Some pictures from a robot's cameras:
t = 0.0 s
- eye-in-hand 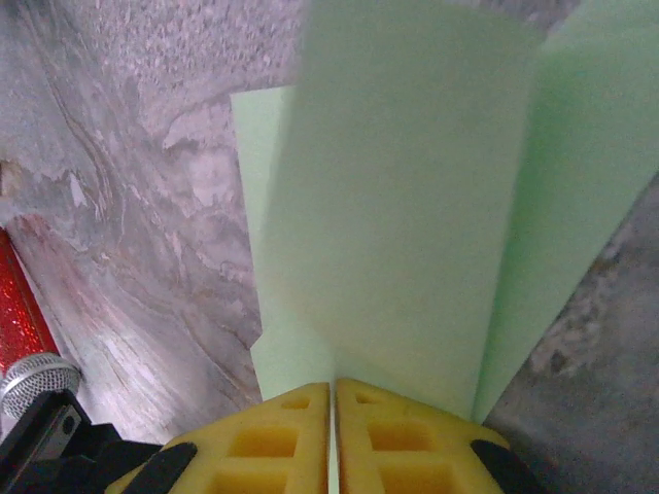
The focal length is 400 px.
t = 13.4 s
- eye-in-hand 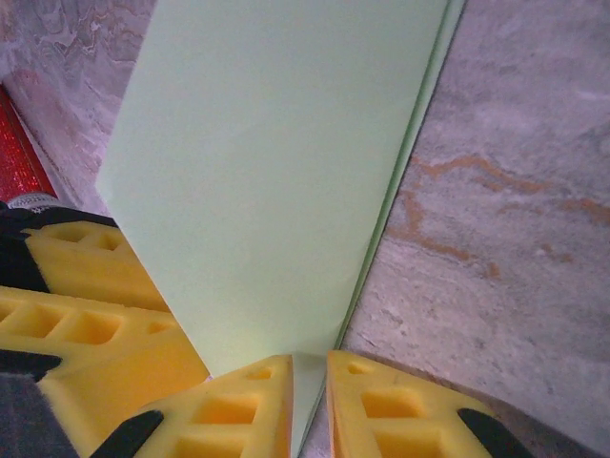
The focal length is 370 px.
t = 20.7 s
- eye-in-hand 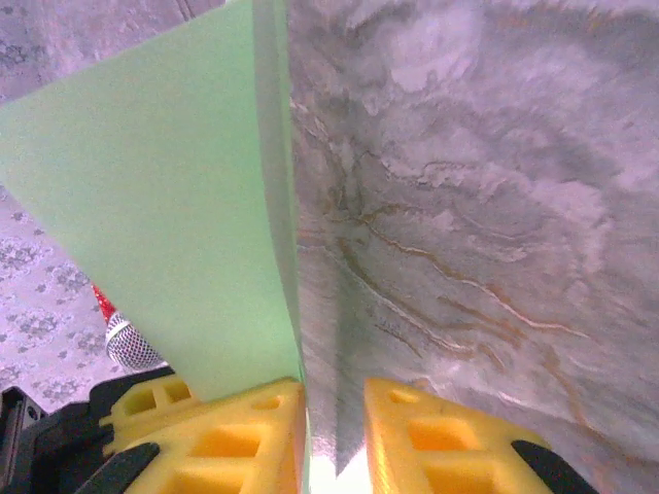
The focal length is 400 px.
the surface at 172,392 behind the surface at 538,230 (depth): 2.5 inches
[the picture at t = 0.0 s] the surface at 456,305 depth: 2.5 inches
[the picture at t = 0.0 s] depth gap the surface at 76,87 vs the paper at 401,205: 4.0 inches
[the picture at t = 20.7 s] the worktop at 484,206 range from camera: 3.4 inches
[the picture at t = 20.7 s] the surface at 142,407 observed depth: 5.5 inches
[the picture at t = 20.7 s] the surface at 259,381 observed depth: 5.3 inches
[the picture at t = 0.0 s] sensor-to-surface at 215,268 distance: 4.8 inches
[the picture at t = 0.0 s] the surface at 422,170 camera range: 2.3 inches
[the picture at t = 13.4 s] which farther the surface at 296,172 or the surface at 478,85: the surface at 296,172
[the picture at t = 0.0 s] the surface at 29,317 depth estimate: 13.4 inches
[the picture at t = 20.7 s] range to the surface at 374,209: 4.4 inches
